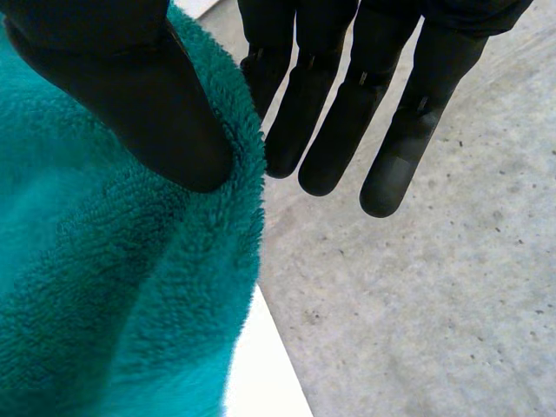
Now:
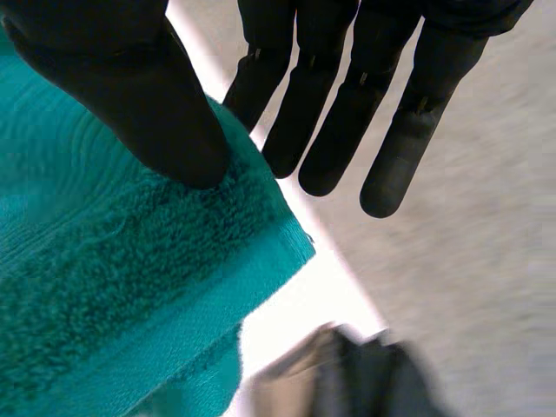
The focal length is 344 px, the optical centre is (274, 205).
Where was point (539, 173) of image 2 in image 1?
out of view
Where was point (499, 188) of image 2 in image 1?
[525, 404]
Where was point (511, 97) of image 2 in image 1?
[529, 300]
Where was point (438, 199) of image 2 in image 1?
[452, 401]
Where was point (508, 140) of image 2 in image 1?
[530, 347]
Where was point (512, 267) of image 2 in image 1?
out of view
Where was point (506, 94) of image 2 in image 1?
[524, 295]
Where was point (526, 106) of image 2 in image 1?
[547, 313]
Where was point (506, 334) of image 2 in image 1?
out of view
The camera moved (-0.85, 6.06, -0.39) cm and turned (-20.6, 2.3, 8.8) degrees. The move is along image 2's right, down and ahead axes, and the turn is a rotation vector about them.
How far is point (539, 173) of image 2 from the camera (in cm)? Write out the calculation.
Match in image 1: out of view, so can't triangulate
Depth by eye ≈ 49.2 cm
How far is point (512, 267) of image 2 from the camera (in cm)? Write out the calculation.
Match in image 1: out of view, so can't triangulate
Depth by eye ≈ 52.5 cm
